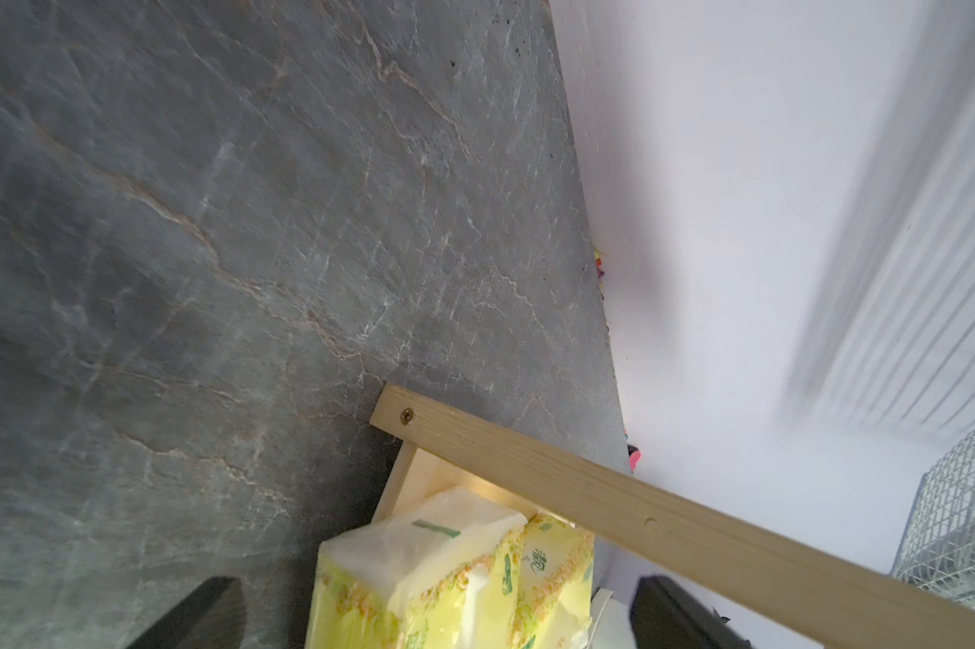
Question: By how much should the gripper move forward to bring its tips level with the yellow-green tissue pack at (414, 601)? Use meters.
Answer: 0.021 meters

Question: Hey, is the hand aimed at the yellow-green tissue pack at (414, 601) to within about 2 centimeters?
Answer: no

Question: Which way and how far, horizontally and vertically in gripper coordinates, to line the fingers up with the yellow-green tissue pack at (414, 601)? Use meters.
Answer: left: 0.005 meters / down: 0.031 meters

